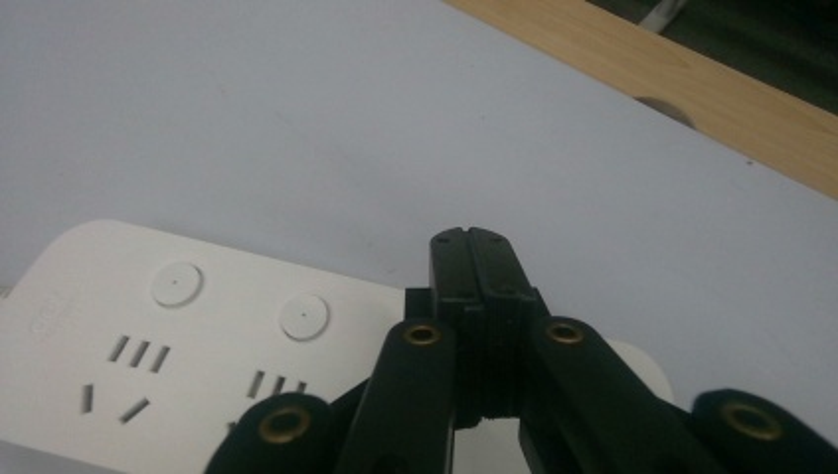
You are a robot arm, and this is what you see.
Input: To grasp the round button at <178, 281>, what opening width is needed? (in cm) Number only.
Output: 1.5
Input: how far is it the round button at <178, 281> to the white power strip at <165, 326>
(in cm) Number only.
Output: 1.4
